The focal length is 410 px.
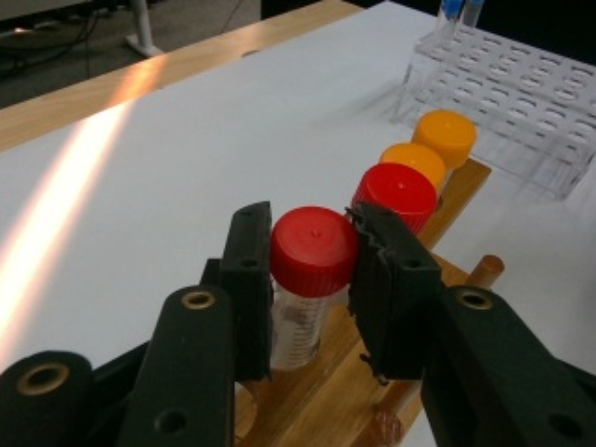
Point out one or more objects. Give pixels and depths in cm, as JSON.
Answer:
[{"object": "red-capped tube", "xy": [310, 254], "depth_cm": 8.7}]

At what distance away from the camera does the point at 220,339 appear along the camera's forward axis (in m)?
0.060

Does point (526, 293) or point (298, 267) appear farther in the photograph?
point (526, 293)

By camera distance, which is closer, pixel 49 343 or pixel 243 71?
pixel 49 343

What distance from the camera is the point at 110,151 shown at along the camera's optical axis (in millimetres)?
312

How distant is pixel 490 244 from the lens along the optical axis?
0.284m

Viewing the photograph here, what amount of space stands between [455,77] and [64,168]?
1.014 feet

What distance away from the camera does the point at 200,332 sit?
62 millimetres

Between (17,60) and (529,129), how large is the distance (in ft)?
6.431

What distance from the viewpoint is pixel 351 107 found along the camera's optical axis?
15.41 inches

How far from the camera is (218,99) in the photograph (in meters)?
0.378

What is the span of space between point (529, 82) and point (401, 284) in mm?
308

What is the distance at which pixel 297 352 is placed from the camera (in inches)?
4.41

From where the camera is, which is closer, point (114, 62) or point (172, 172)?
point (172, 172)

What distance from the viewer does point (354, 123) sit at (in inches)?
14.63

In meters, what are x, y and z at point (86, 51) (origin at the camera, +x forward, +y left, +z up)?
(1.711, 0.928, 0.756)

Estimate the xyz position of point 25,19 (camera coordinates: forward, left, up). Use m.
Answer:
(1.737, 1.230, 0.919)

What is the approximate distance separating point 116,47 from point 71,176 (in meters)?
1.777
